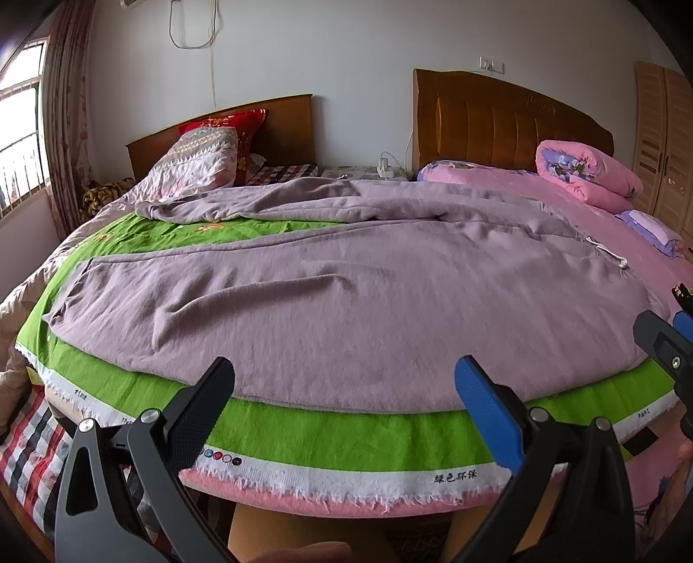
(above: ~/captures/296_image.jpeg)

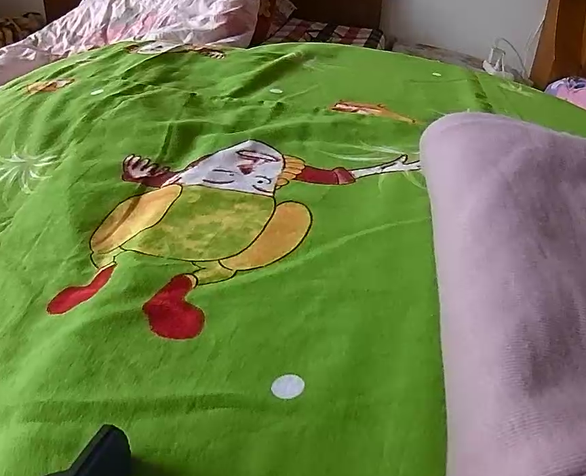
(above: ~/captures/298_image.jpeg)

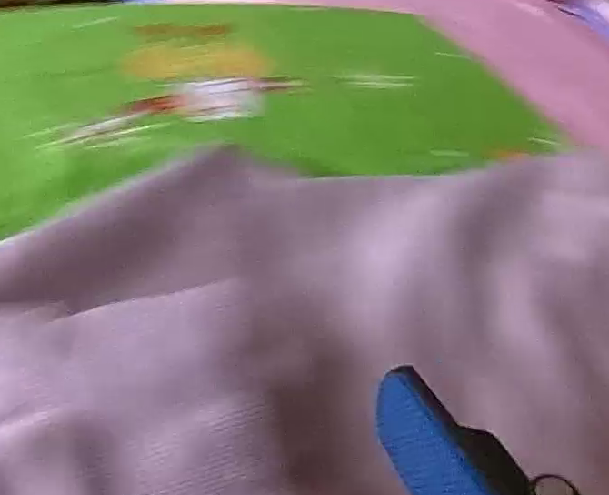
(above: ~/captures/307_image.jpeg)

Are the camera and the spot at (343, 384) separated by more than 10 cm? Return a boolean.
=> true
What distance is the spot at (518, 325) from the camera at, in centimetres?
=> 25.5 cm from the camera.
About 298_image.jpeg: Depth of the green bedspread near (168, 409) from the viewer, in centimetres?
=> Maybe 10.8 cm.
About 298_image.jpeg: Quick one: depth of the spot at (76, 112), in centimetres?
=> It's roughly 25.7 cm from the lens.
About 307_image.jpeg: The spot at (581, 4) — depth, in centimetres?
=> I'd say 142.0 cm.
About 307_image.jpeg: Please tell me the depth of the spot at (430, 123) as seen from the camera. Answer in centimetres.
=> The spot at (430, 123) sits about 40.5 cm away.
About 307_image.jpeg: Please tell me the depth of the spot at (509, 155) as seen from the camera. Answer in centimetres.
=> Its depth is about 40.8 cm.
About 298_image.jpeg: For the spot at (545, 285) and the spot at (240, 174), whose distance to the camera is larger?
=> The spot at (240, 174), I'd say.
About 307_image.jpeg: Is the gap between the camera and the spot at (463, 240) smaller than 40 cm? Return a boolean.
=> true
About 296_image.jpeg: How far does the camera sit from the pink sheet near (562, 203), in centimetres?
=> Approximately 82.2 cm.
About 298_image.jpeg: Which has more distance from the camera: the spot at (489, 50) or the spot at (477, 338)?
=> The spot at (489, 50) sits farther back.
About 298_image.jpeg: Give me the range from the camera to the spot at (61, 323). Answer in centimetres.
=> Depth: 13.0 cm.
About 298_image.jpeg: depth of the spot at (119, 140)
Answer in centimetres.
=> Around 22.7 cm.
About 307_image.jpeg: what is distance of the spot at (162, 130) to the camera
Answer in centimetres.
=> Looks like 30.7 cm.
